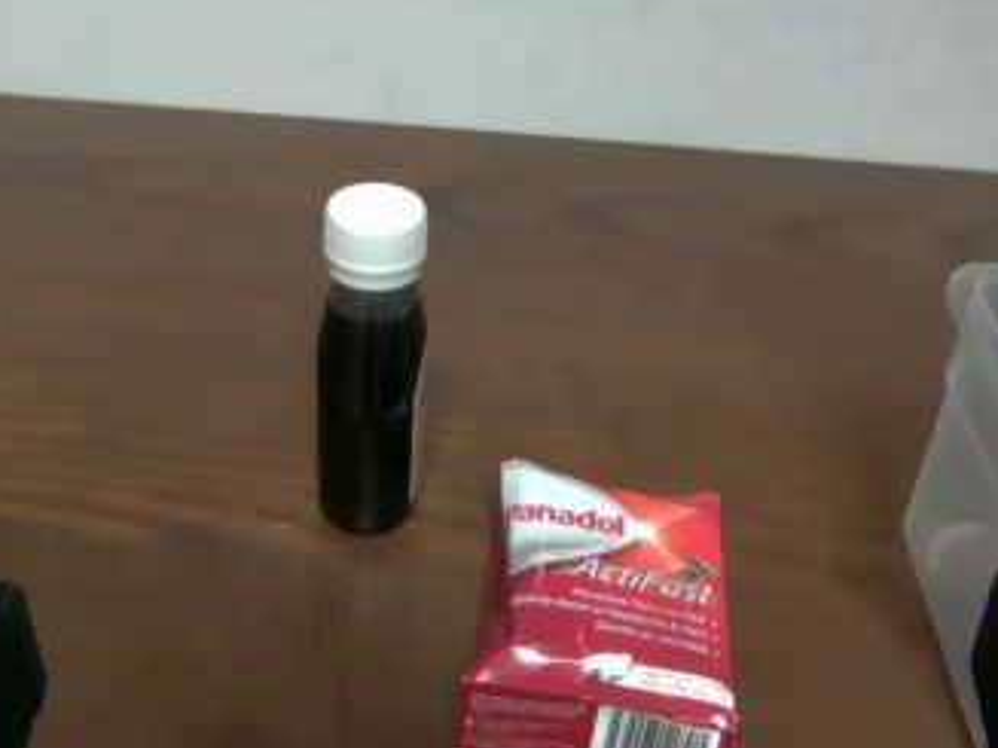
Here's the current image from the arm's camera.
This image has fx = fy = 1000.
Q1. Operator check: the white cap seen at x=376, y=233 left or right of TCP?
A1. Left.

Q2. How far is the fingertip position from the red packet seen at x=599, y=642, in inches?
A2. 6.8 in.

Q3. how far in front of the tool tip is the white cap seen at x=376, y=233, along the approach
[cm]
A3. 18.2 cm.

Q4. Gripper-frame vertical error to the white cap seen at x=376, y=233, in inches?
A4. Down 1.5 in.

